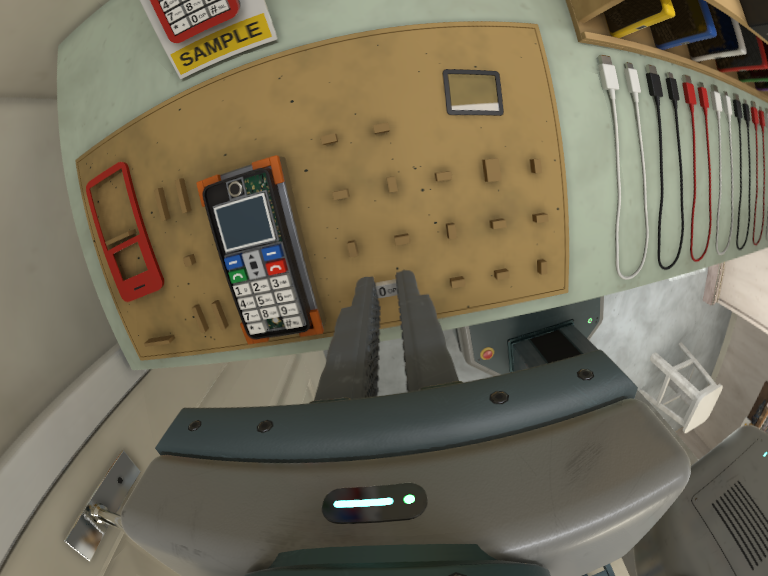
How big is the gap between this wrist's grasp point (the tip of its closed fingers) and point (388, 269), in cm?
4.3

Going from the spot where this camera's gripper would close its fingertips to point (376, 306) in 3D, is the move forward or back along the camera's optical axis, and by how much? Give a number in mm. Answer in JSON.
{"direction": "back", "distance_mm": 24}

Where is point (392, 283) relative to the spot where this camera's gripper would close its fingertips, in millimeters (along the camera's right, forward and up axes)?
(3, -6, 5)

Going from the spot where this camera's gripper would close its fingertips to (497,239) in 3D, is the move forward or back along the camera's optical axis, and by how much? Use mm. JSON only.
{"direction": "forward", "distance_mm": 31}

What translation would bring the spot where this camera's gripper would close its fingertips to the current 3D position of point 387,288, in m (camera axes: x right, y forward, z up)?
(0.000, -0.005, 0.001)

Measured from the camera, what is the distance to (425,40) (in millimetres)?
183

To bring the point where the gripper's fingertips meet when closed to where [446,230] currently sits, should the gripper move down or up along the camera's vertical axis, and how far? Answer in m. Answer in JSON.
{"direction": "up", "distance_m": 0.046}

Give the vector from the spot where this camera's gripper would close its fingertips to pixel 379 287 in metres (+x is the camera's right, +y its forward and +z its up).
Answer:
(-0.005, -0.006, 0.002)

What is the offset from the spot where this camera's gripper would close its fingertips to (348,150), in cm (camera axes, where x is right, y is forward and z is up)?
(-2.8, 0.6, 10.2)

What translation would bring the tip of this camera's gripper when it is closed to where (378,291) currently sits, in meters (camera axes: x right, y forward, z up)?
(-0.006, -0.005, -0.001)

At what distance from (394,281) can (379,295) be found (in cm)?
1.3

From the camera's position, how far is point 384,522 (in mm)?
43

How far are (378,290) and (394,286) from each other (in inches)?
0.42

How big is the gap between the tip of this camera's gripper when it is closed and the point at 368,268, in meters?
0.045

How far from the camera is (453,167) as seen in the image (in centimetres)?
21.9

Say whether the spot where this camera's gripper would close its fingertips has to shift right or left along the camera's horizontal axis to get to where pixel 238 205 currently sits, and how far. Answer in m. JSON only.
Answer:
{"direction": "left", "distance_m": 0.105}

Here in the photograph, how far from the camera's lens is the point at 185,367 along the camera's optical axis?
0.434 meters

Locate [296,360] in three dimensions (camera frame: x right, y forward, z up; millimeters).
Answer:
(-281, 970, -233)

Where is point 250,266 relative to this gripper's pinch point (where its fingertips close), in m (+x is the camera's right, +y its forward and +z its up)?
(-0.099, 0.006, 0.017)
